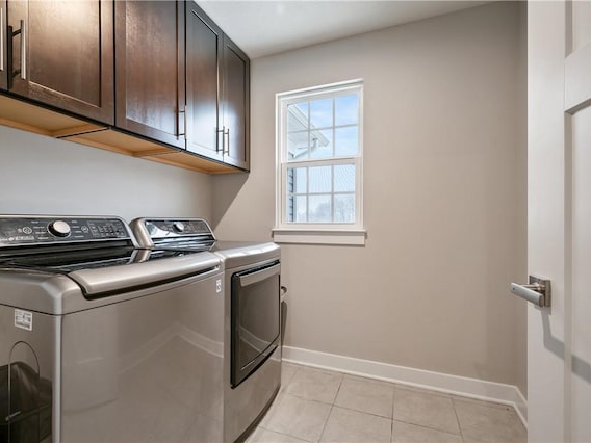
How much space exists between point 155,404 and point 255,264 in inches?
30.5

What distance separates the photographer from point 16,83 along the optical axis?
89cm

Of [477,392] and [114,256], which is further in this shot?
[477,392]

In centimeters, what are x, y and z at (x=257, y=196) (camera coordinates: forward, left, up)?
(247, 34, 22)

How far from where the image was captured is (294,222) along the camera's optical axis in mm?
2454

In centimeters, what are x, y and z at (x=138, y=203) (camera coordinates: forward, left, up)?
(180, 103, 12)

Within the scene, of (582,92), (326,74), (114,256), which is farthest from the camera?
(326,74)

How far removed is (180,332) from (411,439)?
1397 millimetres

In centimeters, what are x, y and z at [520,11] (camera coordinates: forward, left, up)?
(183, -139, 130)

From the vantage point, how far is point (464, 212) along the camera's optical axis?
197 cm

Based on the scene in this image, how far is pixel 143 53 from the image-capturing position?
54.7 inches

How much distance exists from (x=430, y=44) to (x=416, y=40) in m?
0.10

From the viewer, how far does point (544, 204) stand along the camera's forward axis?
2.43 feet

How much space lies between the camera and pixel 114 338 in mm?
762

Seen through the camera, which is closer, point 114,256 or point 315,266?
point 114,256

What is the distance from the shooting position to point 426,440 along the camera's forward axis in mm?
1548

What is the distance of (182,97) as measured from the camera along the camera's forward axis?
1.67m

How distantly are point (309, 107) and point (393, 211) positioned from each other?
113 centimetres

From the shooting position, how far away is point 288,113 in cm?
248

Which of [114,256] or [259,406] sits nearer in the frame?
[114,256]

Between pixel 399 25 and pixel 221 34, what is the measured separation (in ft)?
4.25

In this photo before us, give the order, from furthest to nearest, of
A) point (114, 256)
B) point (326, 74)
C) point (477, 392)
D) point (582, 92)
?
point (326, 74) → point (477, 392) → point (114, 256) → point (582, 92)

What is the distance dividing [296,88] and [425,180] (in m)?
1.26
